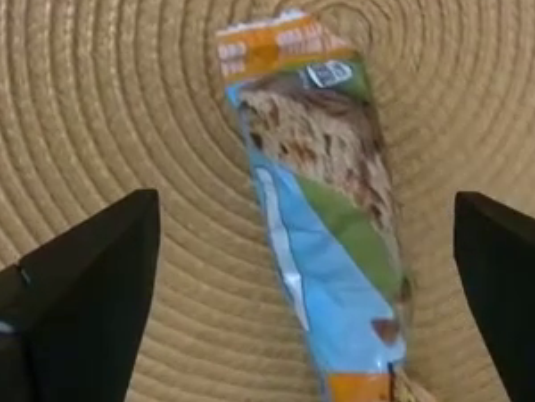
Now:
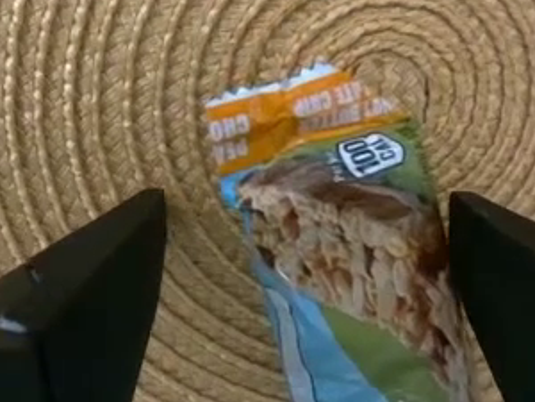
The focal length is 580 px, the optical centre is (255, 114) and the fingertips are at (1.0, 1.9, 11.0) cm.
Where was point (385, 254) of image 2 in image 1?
[338, 140]
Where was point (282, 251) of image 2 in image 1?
[268, 136]
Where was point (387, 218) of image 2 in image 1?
[341, 116]
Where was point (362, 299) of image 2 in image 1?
[324, 171]
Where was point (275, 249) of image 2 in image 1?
[263, 134]
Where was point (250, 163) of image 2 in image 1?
[246, 76]
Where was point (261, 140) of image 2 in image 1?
[254, 60]
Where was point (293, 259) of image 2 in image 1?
[275, 142]
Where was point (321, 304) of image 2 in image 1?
[295, 174]
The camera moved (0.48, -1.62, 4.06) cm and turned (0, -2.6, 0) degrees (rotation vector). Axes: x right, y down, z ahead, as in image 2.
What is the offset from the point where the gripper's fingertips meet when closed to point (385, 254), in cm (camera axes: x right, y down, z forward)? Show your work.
Match in image 1: (338, 140)
Lens distortion: small
With the camera's turn undone = (338, 140) rotated by (0, 2.6, 0) degrees = (365, 140)
Shift in y = 140 - 254 = -114 px
Pixels from centre = 140 - 114 = 26 px
Depth = (focal length × move down - pixels from centre × move ahead) / shift = (580 × (-1.62) - 26 × 4.06) / (-114) = (-939.6 - 105.56) / (-114) = -1045.16 / (-114) = 9.2 cm
Right of the camera = (x - centre x) × depth / focal length = (385 - 255) × 9.2 / 580 = 2.1 cm
Down from the camera = (y - centre y) × depth / focal length = (254 - 114) × 9.2 / 580 = 2.2 cm
Offset = (right, down, depth) - fingertips = (2.1, 2.2, 9.2) - (1.0, 1.9, 11.0) = (1.1, 0.3, -1.8) cm
Between the fingers? yes
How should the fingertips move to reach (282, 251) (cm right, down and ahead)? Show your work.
Match in image 1: (268, 136)
Lens distortion: small
With the camera's turn undone = (268, 136) rotated by (0, 2.6, 0) degrees = (294, 136)
Shift in y = 136 - 251 = -115 px
Pixels from centre = 136 - 114 = 22 px
Depth = (focal length × move down - pixels from centre × move ahead) / shift = (580 × (-1.62) - 22 × 4.06) / (-115) = (-939.6 - 89.32) / (-115) = -1028.92 / (-115) = 8.9 cm
Right of the camera = (x - centre x) × depth / focal length = (282 - 255) × 8.9 / 580 = 0.4 cm
Down from the camera = (y - centre y) × depth / focal length = (251 - 114) × 8.9 / 580 = 2.1 cm
Offset = (right, down, depth) - fingertips = (0.4, 2.1, 8.9) - (1.0, 1.9, 11.0) = (-0.6, 0.2, -2.1) cm
Between the fingers? yes
